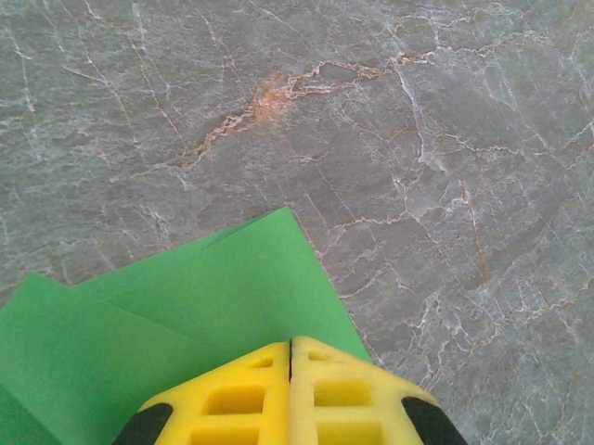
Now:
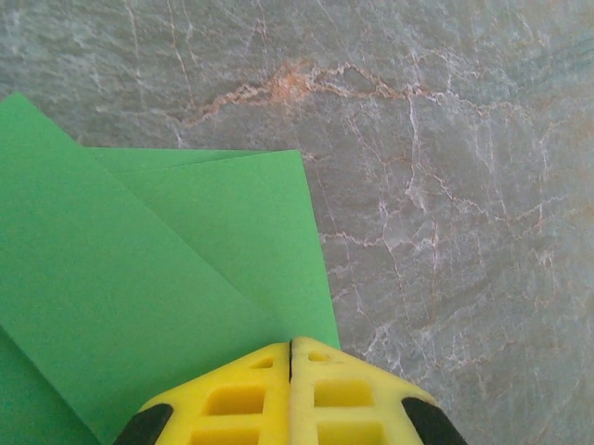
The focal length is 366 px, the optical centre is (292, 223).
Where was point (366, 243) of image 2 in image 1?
[389, 221]
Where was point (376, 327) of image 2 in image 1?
[424, 298]
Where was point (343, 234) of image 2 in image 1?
[363, 218]
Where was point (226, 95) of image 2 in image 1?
[214, 131]
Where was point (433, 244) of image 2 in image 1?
[466, 201]
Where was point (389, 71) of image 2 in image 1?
[367, 53]
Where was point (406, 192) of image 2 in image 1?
[420, 160]
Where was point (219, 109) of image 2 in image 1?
[211, 145]
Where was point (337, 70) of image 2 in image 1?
[313, 72]
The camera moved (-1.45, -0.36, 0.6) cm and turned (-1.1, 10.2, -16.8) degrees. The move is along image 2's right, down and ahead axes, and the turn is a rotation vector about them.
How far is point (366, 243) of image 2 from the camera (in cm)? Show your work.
In image 1: (389, 221)
Lens distortion: small
With the camera's turn undone = (389, 221) rotated by (1.1, -10.2, 16.8) degrees = (320, 232)
Shift in x = 320 - 366 = -46 px
Pixels from centre = 320 - 292 = 28 px
Depth = (focal length * move right - pixels from centre * move ahead) / shift = (366 * (-1.45) - 28 * 0.6) / (-46) = (-530.7 - 16.8) / (-46) = -547.5 / (-46) = 11.9 cm
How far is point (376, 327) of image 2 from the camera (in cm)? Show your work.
In image 1: (424, 298)
Lens distortion: small
With the camera's turn undone = (424, 298) rotated by (1.1, -10.2, 16.8) degrees = (330, 312)
Shift in x = 330 - 376 = -46 px
Pixels from centre = 330 - 292 = 38 px
Depth = (focal length * move right - pixels from centre * move ahead) / shift = (366 * (-1.45) - 38 * 0.6) / (-46) = (-530.7 - 22.8) / (-46) = -553.5 / (-46) = 12.0 cm
